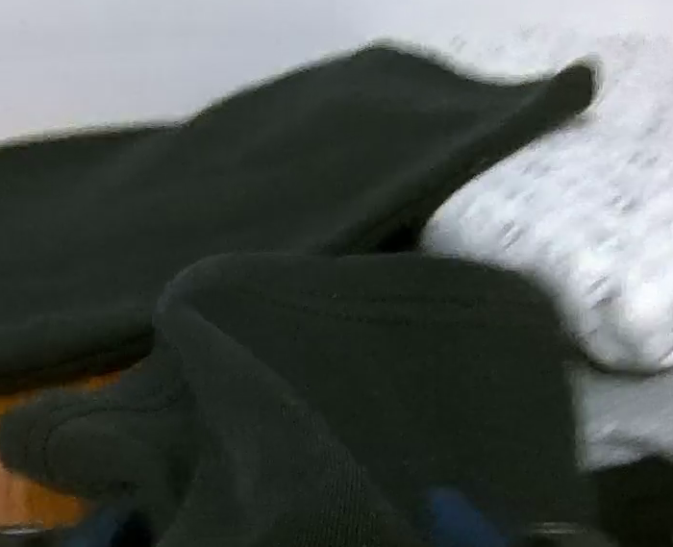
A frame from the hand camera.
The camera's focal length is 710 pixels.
How far does the pale patterned cloth at x=640, y=220 lie from the point of view of this shot (cm)? Roughly is fine.
Answer: 19
How far does the spot at x=663, y=302 lie from the point of view of this shot (cm)? Roughly is fine.
Answer: 17
How far does the spot at x=223, y=22 lie from the point of view of this shot (cm)? Roughly is fine.
Answer: 40
How far does the spot at x=18, y=391 lie from the point of view of this shot (cm)? Roughly is fine.
Answer: 20
How far does the spot at x=271, y=42 lie from the point of view of this shot (cm)? Roughly is fine.
Answer: 41
How far does the spot at x=481, y=154 lie from the point of view of this shot (cm)? Roughly is fine.
Answer: 24
How far off is the spot at x=482, y=0 from whoever took this picture (cm)? Roughly is fine.
Answer: 44
